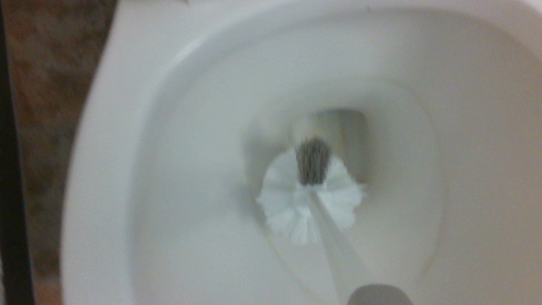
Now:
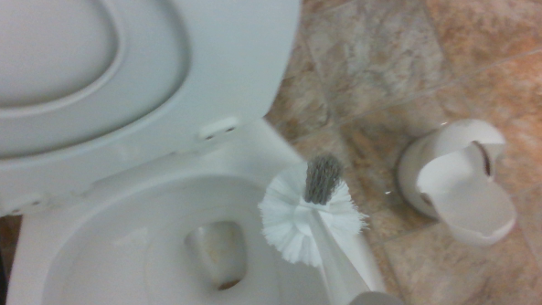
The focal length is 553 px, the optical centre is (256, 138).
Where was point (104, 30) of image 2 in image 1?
out of view
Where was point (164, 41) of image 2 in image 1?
out of view
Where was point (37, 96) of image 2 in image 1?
out of view
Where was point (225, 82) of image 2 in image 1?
out of view
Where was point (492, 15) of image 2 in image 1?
out of view
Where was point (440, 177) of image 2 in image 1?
out of view
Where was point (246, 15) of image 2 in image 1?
out of view
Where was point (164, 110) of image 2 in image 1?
out of view
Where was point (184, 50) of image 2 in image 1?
out of view
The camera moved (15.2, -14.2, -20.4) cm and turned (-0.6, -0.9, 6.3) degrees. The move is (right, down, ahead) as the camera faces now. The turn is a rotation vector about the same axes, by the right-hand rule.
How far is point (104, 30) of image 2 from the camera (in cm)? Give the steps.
Match in image 1: out of view, so can't triangulate
Depth by eye ≈ 36.3 cm
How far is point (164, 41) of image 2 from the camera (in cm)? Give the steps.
Match in image 1: out of view, so can't triangulate
Depth by eye ≈ 37.6 cm
